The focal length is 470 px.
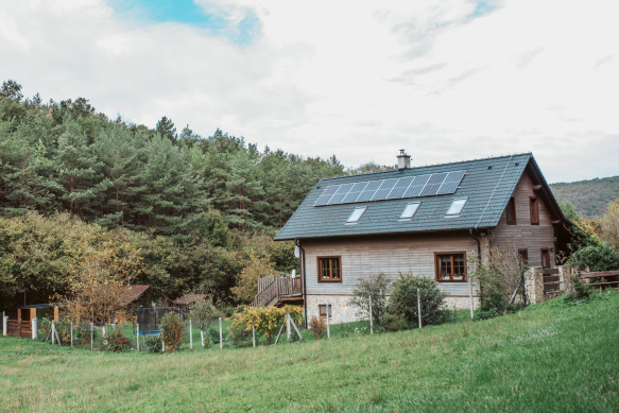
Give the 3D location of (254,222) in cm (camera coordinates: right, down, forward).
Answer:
(-578, 167, 4894)

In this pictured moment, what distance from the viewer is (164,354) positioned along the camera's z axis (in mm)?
17534

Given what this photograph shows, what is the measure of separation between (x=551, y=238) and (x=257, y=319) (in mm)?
16838

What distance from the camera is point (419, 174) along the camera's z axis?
24.7 meters

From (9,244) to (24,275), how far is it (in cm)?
198

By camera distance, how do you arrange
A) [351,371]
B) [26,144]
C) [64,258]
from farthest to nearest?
[26,144], [64,258], [351,371]

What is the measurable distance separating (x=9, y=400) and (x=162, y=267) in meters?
24.7

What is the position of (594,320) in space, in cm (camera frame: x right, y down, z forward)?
(582, 232, 959)

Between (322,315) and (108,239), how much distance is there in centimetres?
1485

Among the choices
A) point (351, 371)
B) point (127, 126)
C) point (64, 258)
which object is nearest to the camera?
point (351, 371)

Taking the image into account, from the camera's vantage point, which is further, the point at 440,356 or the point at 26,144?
the point at 26,144

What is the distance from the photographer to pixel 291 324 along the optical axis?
17.5 metres

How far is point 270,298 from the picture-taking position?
24690 millimetres

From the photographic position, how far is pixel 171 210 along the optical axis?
4149 cm

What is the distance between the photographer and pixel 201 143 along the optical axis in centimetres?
6955

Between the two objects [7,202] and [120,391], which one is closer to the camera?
[120,391]

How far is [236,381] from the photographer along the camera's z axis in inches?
378

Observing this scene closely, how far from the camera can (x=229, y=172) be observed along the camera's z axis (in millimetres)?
52862

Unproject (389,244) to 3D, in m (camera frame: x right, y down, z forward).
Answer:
(3.74, 1.80, 21.99)

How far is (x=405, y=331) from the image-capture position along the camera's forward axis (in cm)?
1431

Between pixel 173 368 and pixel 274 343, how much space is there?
5.39 meters

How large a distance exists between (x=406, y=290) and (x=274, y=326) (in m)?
5.04

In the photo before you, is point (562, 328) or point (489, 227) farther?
point (489, 227)
